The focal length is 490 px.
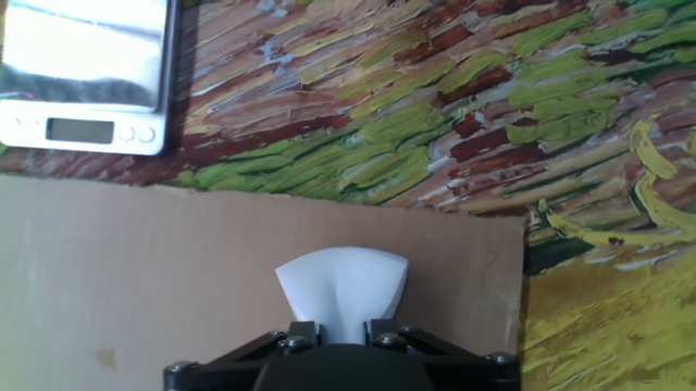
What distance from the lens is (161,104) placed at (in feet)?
0.963

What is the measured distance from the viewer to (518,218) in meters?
0.288

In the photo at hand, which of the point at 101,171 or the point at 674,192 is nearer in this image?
the point at 674,192

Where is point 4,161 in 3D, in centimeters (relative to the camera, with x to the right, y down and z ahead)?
(-21.7, -1.9, 30.8)

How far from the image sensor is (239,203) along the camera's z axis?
0.969 feet

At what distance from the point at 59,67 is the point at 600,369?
36.6cm

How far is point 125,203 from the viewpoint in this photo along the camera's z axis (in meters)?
0.299

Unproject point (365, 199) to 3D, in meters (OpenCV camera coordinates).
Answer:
(0.009, 0.005, 0.295)

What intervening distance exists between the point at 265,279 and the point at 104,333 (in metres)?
0.102

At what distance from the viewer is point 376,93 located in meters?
0.296

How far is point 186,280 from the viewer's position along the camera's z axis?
29.4 centimetres

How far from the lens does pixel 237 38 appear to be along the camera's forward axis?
30.3 centimetres

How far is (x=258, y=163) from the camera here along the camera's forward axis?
0.300m

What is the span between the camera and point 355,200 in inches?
11.64

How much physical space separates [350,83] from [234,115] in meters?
0.074

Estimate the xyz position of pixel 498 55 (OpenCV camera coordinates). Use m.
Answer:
(0.088, -0.081, 0.293)

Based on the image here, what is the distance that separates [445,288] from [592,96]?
142 millimetres

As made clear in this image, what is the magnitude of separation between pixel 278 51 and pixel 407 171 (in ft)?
0.352

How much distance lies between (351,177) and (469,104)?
0.270 feet
